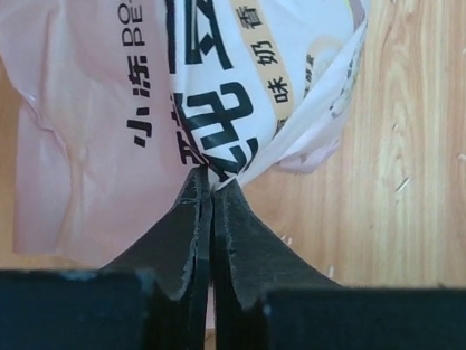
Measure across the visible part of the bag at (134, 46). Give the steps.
Actual span ≈ 14.7 cm
Opposite edges: (4, 62), (366, 18)
Apparent span = √((366 − 4)² + (62 − 18)²) = 365 px
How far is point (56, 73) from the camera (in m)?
0.196
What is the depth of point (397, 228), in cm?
31.2
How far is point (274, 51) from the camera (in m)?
0.147
